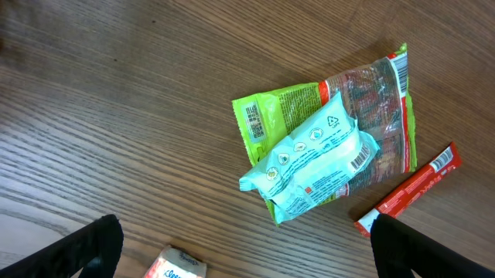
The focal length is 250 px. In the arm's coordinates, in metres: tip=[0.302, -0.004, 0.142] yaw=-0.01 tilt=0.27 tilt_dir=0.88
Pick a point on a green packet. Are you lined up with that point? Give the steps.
Green packet: pixel (271, 112)
Where the gripper would land: (220, 134)
Gap right in the picture ≈ 0.047 m
Gap up in the picture ≈ 0.023 m
Picture right, in the arm's axes = (cos(yaw), sin(yaw)) = (cos(-0.01), sin(-0.01)) = (1.000, -0.010)
Picture up, in the arm's axes = (-sin(yaw), cos(yaw)) = (0.010, 1.000)
Move = gap right · picture right + gap up · picture up = 0.047 · (1.000, -0.010) + 0.023 · (0.010, 1.000) = (0.047, 0.023) m
Target = tip + move = (0.302, -0.004) + (0.047, 0.023) = (0.349, 0.019) m
Length of the move = √(0.047² + 0.023²) = 0.052 m
Lined up (within 0.02 m)? 0.052 ≥ 0.02, so no
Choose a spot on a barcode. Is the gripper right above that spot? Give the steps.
Barcode: pixel (444, 158)
Where the gripper would land: (220, 134)
Gap right in the picture ≈ 0.263 m
Gap up in the picture ≈ -0.035 m
Picture right, in the arm's axes = (cos(yaw), sin(yaw)) = (cos(-0.01), sin(-0.01)) = (1.000, -0.010)
Picture up, in the arm's axes = (-sin(yaw), cos(yaw)) = (0.010, 1.000)
Move = gap right · picture right + gap up · picture up = 0.263 · (1.000, -0.010) + (-0.035) · (0.010, 1.000) = (0.263, -0.038) m
Target = tip + move = (0.302, -0.004) + (0.263, -0.038) = (0.565, -0.042) m
Length of the move = √(0.263² + (-0.038)²) = 0.266 m
Lined up (within 0.02 m)? 0.266 ≥ 0.02, so no
